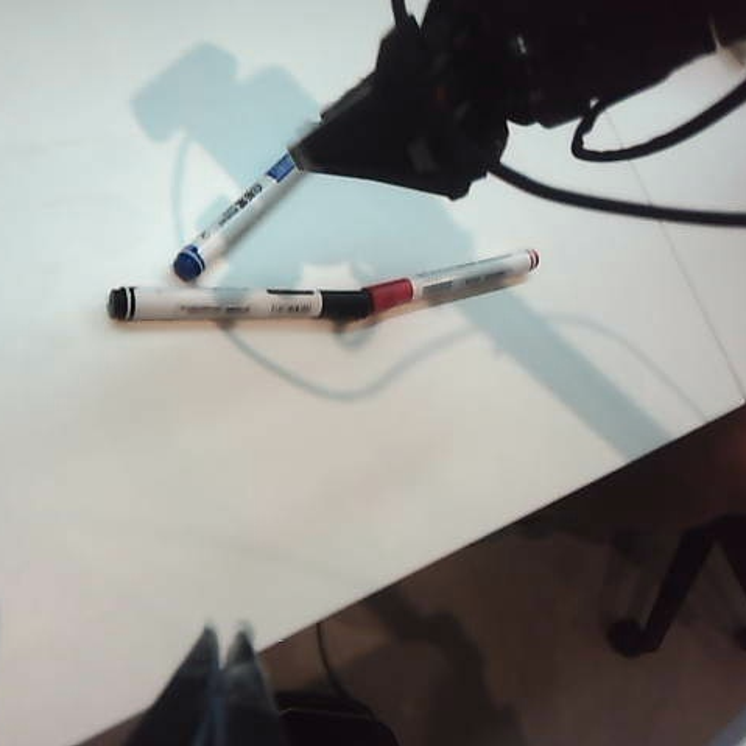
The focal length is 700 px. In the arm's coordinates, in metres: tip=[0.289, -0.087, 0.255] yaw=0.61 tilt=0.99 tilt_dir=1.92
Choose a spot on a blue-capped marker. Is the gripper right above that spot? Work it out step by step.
Blue-capped marker: pixel (263, 193)
Spot straight below the gripper: (55, 684)
Offset right in the image ~ 0.068 m
Offset up in the image ~ 0.251 m
Image right, in the arm's axes = (cos(yaw), sin(yaw)) = (cos(0.61), sin(0.61)) = (0.820, 0.573)
Image up, in the arm's axes = (-sin(yaw), cos(yaw)) = (-0.573, 0.820)
Move = offset right * image right + offset up * image up = 0.068 * (0.820, 0.573) + 0.251 * (-0.573, 0.820) = (-0.088, 0.245) m
New position = tip + move = (0.289, -0.087) + (-0.088, 0.245) = (0.201, 0.158) m
Distance to move = sqrt((-0.088)**2 + 0.245**2) = 0.260 m
Lined up (within 0.02 m)? 0.260 >= 0.02, so no
